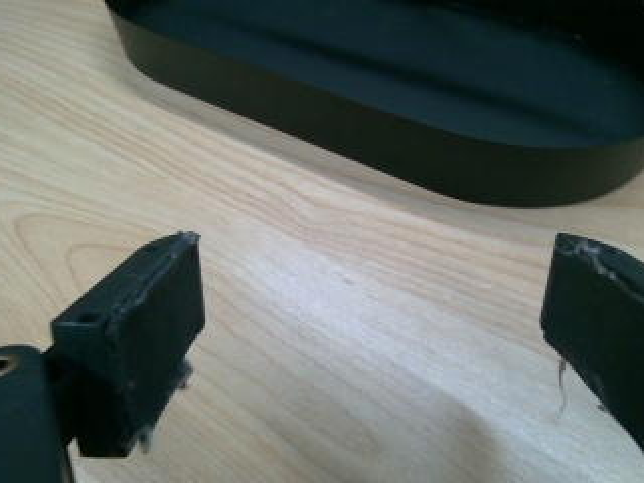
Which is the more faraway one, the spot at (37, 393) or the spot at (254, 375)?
spot at (254, 375)
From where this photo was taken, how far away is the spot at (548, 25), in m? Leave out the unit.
0.244
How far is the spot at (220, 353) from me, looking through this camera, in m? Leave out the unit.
0.133
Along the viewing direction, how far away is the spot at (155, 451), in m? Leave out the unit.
0.117
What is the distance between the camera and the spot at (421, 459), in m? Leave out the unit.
0.112
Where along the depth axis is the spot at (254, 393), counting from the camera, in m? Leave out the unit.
0.125
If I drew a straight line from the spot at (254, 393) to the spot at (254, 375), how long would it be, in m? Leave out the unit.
0.005
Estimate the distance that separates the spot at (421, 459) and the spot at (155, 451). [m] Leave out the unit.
0.070
